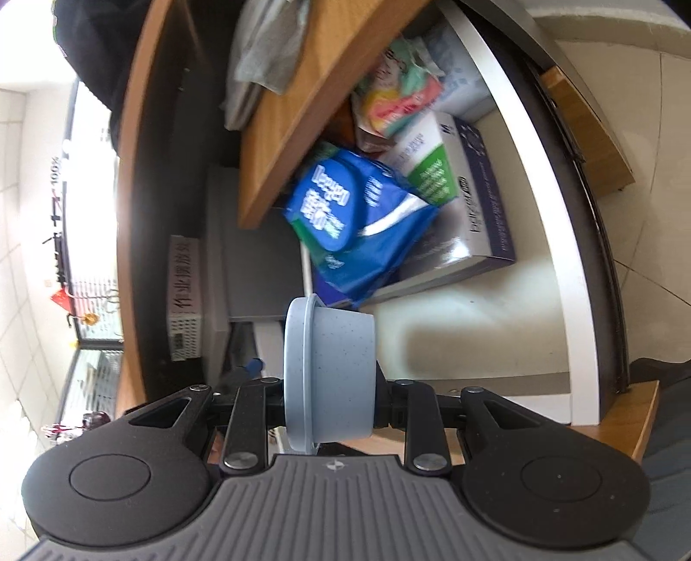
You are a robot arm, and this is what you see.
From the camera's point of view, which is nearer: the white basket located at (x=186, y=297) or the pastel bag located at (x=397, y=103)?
The pastel bag.
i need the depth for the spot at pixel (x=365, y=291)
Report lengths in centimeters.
Roughly 24.8 cm.
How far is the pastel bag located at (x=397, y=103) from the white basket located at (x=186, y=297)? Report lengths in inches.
Roughly 26.1 in.
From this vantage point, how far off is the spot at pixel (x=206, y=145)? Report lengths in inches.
Roughly 32.7 in.
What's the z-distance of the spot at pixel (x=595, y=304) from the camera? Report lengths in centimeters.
Roughly 12.9 cm.
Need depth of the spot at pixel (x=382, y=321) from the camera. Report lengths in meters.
Roughly 0.388 m.
